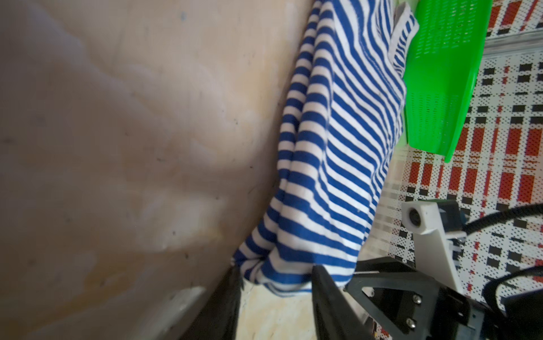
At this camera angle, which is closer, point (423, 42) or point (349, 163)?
point (349, 163)

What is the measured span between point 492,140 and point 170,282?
0.83 meters

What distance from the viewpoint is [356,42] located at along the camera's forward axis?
12.5cm

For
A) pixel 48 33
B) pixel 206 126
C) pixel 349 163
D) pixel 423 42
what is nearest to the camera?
pixel 48 33

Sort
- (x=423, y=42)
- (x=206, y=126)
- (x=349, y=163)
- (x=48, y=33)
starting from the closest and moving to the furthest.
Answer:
(x=48, y=33) → (x=206, y=126) → (x=349, y=163) → (x=423, y=42)

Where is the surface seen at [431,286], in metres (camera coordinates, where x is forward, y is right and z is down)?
(0.179, 0.148, 0.104)

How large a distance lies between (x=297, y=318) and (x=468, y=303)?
15.2cm

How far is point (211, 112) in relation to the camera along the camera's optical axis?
7.6cm

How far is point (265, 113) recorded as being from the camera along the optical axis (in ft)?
0.32

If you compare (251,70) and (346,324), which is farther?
(251,70)

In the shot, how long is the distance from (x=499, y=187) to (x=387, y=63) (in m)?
0.65

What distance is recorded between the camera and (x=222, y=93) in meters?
0.08

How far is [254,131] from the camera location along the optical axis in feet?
0.31

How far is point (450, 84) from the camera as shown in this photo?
30.6cm

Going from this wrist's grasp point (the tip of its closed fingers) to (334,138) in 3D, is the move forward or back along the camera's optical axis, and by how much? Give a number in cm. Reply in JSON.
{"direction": "forward", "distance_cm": 2.2}

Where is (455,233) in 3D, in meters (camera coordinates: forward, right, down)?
(0.201, 0.191, 0.065)

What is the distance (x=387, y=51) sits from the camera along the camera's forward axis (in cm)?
16.2

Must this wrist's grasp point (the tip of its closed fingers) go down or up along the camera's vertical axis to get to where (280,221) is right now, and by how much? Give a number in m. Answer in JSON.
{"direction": "up", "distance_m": 0.028}

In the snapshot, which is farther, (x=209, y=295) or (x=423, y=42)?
(x=423, y=42)

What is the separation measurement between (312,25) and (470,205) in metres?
0.73

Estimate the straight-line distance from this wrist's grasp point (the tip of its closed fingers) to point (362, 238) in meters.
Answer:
0.08

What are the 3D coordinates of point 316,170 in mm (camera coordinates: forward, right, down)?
(90, 20, 1)

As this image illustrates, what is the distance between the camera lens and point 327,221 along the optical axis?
0.351 ft

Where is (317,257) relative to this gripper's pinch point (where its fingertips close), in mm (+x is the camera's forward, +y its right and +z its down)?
(2, 22, -9)

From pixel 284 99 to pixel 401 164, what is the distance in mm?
546

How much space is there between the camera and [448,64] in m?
0.30
